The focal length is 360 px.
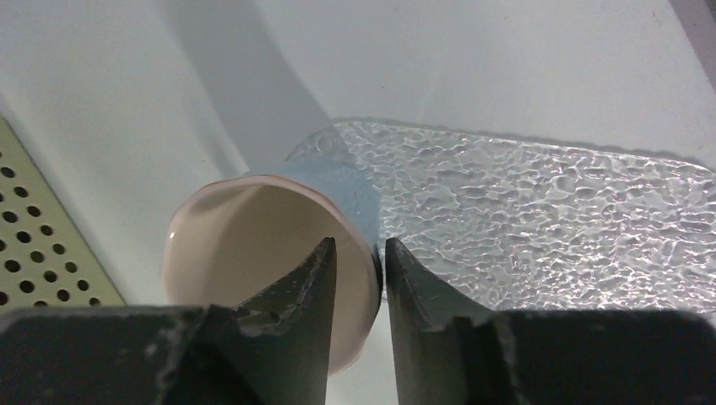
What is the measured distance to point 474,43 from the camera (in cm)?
20.8

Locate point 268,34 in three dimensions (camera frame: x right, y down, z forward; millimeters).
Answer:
(-57, -105, 222)

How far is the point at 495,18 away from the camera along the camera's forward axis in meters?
0.203

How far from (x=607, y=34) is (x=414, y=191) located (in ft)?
0.449

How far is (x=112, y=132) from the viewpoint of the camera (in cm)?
25.0

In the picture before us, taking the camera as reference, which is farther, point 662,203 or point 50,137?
point 50,137

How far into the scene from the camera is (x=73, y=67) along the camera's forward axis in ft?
0.798

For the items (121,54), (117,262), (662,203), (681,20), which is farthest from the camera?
(117,262)

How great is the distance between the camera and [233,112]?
0.236 metres

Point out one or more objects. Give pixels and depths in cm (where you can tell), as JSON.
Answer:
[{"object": "pale blue cup", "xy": [245, 245], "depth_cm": 17.2}, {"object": "clear textured sheet", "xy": [550, 219]}]

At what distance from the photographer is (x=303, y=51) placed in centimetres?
22.1

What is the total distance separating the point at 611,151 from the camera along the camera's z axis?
211 millimetres

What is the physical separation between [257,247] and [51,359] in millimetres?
150

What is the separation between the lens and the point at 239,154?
241mm

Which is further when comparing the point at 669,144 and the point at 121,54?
the point at 121,54

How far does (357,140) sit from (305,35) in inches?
2.79

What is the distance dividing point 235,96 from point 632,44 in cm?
23.3

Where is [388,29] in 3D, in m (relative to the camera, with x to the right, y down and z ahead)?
(0.016, -0.102, 0.212)
